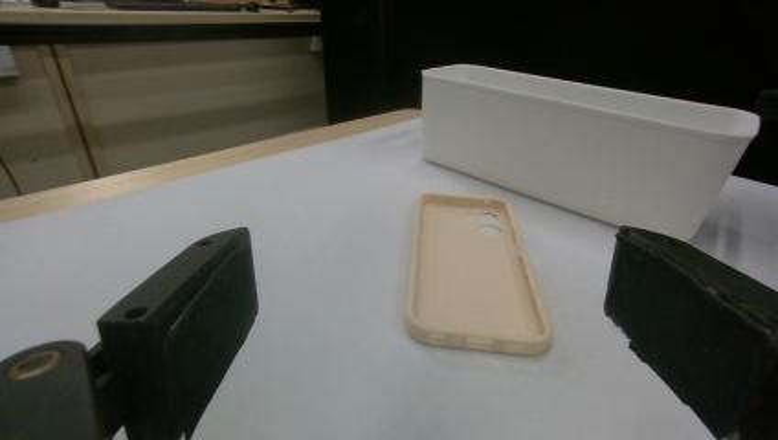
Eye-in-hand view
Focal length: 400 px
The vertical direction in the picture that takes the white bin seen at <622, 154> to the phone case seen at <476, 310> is down.
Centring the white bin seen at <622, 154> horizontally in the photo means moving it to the left.
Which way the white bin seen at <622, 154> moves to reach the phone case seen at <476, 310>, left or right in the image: left.
